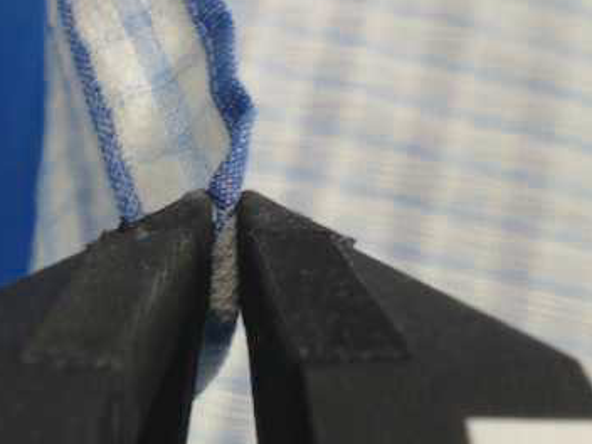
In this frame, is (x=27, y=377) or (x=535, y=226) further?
(x=535, y=226)

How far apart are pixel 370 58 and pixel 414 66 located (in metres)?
0.011

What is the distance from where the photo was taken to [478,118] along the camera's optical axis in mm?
270

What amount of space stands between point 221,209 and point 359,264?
0.033 metres

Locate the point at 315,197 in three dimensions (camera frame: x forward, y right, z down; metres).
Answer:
(0.254, 0.005, -0.006)

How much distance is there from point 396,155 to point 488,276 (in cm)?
3.6

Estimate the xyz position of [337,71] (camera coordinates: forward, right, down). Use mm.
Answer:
(268, 10, -38)

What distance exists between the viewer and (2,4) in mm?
259

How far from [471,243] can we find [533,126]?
3.7 cm

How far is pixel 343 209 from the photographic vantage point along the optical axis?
254mm

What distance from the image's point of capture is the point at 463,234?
25.7 centimetres

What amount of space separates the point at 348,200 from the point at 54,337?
17.2cm

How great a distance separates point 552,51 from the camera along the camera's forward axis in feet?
0.923

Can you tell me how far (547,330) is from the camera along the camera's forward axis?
252mm

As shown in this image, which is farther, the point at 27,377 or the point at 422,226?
the point at 422,226

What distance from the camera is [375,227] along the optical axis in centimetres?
25.4

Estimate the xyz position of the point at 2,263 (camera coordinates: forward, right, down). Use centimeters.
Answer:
(23.3, -6.5, 0.9)

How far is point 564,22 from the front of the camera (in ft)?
0.935

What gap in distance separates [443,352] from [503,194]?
18.2 cm

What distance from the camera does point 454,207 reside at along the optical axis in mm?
260
